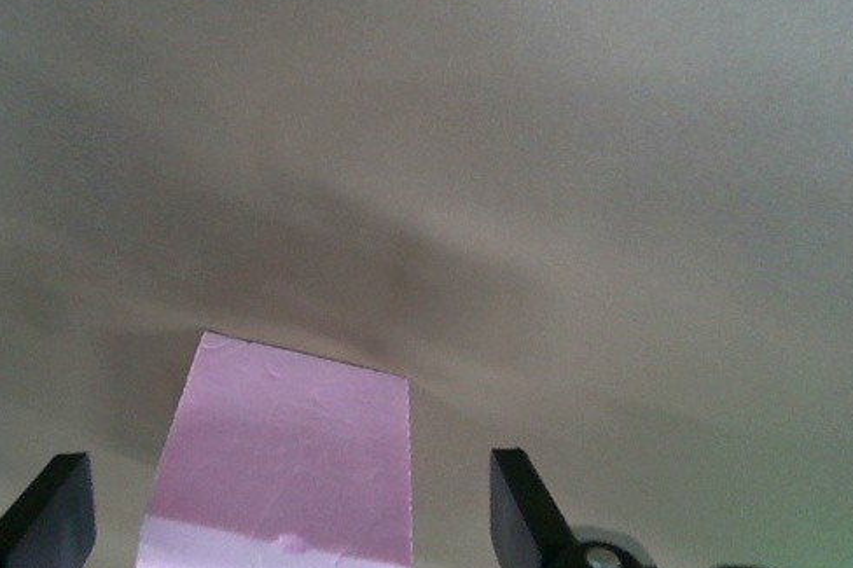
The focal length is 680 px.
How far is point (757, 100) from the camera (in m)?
0.138
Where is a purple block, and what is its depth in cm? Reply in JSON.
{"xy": [277, 525], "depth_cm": 14.8}
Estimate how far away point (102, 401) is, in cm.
23.4
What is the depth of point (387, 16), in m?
0.146
